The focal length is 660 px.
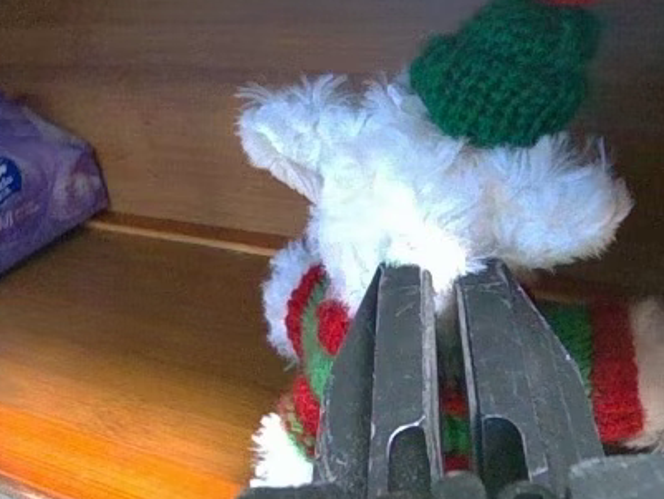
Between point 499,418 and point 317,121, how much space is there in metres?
0.080

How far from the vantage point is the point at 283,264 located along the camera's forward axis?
0.570ft

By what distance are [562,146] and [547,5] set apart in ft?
0.091

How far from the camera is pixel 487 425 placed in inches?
3.02

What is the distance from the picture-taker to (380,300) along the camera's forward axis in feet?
0.327

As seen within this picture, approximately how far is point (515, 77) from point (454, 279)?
40 mm

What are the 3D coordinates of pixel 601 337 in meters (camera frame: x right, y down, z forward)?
(0.055, 0.018, 0.132)

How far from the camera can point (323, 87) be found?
0.145 m

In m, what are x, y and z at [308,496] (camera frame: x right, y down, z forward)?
(-0.002, 0.026, 0.070)

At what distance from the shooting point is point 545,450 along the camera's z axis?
0.072 m

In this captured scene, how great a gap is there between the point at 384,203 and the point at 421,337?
0.128 feet

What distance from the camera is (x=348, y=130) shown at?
13.3cm

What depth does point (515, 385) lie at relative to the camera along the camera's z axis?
0.262 feet

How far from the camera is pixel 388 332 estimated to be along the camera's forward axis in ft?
0.299

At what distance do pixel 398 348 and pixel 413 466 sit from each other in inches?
0.68

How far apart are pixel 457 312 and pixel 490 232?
2.4 cm

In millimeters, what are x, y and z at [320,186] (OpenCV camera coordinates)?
(-2, -13, 135)

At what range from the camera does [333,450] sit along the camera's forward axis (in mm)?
77
